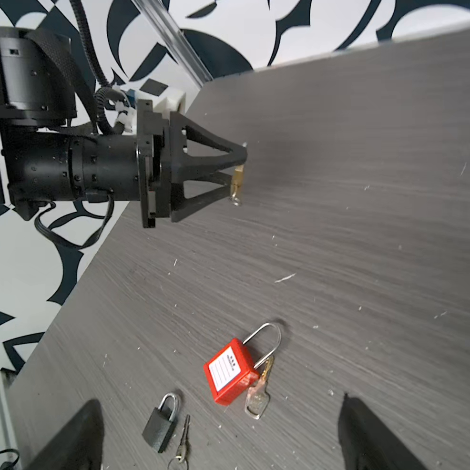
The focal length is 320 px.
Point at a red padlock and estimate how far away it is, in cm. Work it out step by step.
Pixel: (229, 370)
Edge pixels: (229, 343), (259, 376)
Apparent span = sqrt((259 - 229)^2 + (376 - 343)^2) = 45 px
Physical span: about 4.0 cm
Depth = focal length * physical span / apparent span = 320 * 4.0 / 45 = 28.4 cm
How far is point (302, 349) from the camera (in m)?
0.30
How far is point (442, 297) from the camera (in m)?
0.25
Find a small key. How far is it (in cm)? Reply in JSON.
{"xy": [258, 398], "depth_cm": 29.5}
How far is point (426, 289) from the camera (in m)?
0.26
